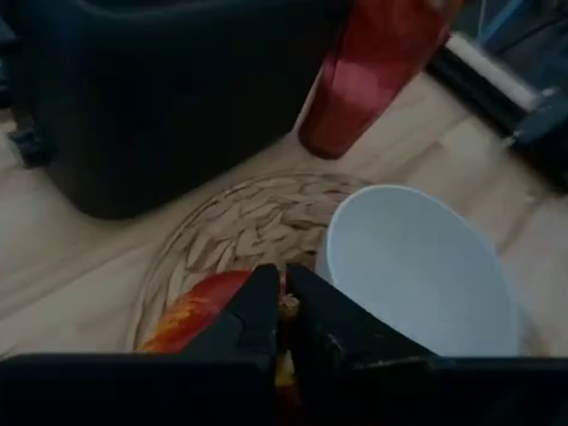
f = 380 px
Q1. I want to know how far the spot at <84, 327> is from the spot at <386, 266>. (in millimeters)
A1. Around 242 mm.

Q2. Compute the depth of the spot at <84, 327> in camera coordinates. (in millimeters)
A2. Estimated at 253 mm.

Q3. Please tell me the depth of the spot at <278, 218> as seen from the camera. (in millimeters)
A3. Estimated at 354 mm.

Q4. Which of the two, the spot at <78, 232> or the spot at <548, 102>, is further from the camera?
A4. It's the spot at <548, 102>.

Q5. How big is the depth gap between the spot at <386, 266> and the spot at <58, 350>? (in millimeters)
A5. Roughly 96 mm.

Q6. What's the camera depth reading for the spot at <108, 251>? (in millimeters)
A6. 286 mm or so.

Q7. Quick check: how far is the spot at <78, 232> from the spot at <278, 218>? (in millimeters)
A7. It comes to 170 mm.

